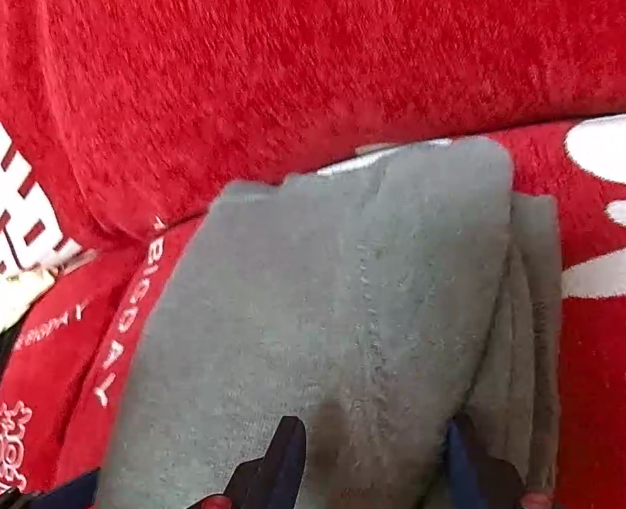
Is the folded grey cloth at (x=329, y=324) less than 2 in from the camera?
No.
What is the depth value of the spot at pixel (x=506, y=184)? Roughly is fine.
16 cm.
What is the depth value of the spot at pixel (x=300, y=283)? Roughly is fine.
19 cm.
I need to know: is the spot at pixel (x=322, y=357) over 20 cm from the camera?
No.
